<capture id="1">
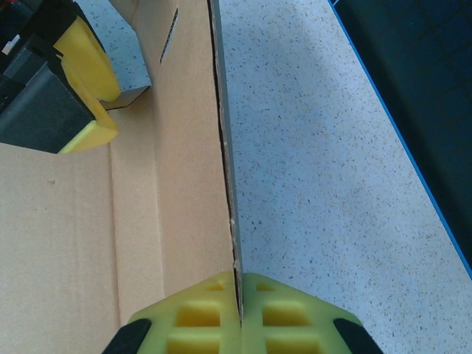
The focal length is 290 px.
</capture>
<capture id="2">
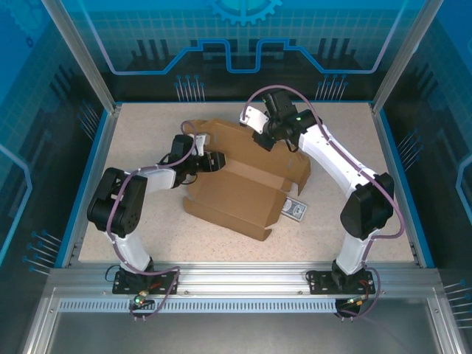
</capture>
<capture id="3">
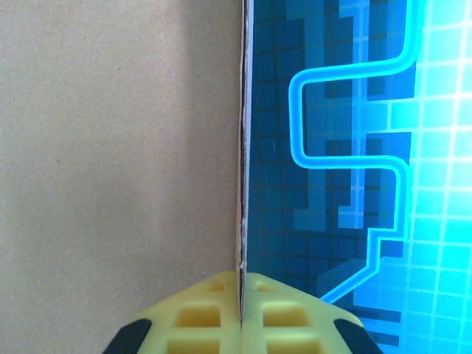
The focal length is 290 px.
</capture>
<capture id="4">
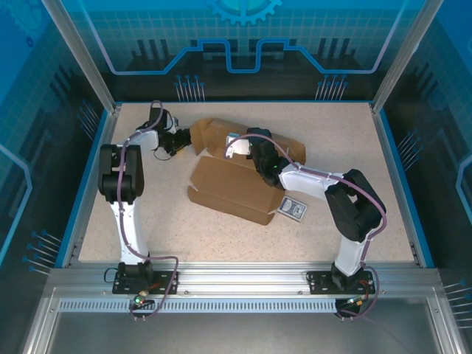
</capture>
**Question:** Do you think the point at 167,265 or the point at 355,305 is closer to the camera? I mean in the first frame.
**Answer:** the point at 167,265

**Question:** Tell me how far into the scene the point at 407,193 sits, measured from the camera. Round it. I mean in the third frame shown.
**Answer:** about 38 centimeters

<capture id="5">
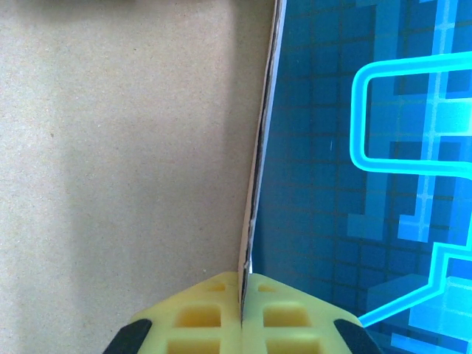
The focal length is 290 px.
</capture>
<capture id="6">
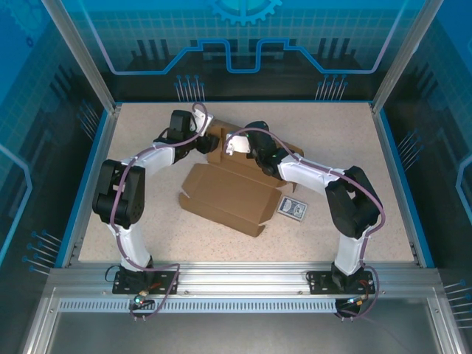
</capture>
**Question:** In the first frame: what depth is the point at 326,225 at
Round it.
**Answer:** about 35 centimeters

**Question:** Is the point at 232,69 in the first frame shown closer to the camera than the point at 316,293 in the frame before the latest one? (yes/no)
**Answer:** yes

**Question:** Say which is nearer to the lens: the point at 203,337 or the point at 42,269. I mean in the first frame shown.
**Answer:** the point at 203,337

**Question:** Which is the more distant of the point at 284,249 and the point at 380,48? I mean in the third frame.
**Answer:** the point at 284,249

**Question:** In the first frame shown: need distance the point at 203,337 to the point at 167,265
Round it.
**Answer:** about 19 centimeters

